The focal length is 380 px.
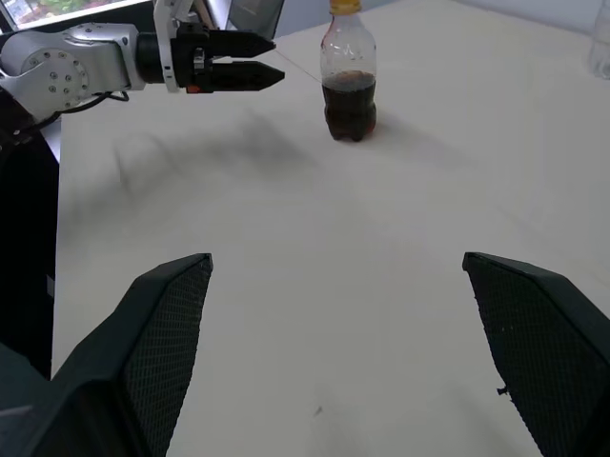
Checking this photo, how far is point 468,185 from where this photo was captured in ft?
1.154

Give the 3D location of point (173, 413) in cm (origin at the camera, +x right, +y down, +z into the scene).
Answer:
(-2.5, 3.7, 7.4)

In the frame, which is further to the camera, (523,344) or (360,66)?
(360,66)

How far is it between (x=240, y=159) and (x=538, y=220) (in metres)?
0.302

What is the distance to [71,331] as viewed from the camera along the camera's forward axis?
301 millimetres

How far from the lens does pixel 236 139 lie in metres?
0.465

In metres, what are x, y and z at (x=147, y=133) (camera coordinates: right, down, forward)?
(-0.205, -0.129, 0.508)

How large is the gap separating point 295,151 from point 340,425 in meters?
0.294

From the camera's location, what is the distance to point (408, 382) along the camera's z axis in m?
0.228

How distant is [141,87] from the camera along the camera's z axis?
0.378m

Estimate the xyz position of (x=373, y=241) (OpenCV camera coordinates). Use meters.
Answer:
(0.063, 0.011, 0.318)

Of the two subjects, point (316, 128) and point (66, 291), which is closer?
point (66, 291)

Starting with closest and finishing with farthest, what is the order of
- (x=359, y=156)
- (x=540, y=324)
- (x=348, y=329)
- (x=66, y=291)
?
(x=540, y=324) → (x=348, y=329) → (x=66, y=291) → (x=359, y=156)

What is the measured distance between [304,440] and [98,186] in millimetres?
369

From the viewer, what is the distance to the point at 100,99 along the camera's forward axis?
43.1 centimetres

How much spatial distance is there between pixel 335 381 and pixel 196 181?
0.270 meters

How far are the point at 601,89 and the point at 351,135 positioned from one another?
12.05 inches

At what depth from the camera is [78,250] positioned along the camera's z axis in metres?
0.364

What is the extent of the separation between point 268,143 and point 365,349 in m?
0.283

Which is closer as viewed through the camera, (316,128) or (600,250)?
(600,250)

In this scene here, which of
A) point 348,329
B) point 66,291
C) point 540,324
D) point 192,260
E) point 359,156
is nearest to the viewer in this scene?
point 540,324

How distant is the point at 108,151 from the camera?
0.489m

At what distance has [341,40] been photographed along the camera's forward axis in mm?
368
